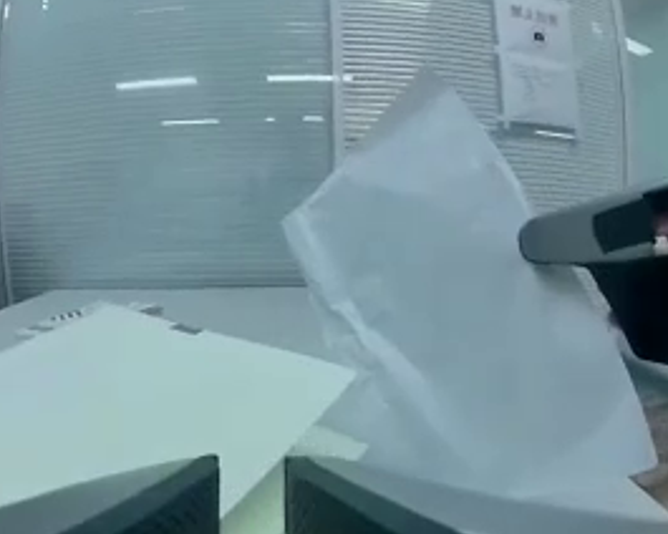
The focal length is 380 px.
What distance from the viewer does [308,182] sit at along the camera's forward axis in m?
1.074

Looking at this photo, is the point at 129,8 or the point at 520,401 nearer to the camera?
the point at 520,401

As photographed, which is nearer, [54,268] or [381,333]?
[381,333]

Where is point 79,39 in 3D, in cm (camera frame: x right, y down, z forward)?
(-73.6, -71.2, 88.5)

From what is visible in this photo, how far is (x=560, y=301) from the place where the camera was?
0.715 feet

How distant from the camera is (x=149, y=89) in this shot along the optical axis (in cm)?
95.3

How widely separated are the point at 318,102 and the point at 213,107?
302mm

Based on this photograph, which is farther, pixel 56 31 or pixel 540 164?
pixel 540 164

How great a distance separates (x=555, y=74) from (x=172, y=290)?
1.421 m

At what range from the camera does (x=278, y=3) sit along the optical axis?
986 millimetres

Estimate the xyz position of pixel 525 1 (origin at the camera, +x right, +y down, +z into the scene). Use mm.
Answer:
(683, -885, 1123)

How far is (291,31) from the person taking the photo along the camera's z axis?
1.005 meters

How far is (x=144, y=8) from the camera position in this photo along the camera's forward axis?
913mm

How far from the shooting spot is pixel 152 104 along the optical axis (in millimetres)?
961

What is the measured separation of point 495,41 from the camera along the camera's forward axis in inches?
44.15

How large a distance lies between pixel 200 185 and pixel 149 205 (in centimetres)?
16.1

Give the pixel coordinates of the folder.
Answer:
(102, 409)

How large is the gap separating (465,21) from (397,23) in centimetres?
23.2

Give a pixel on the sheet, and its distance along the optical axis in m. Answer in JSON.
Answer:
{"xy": [462, 301], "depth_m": 0.248}
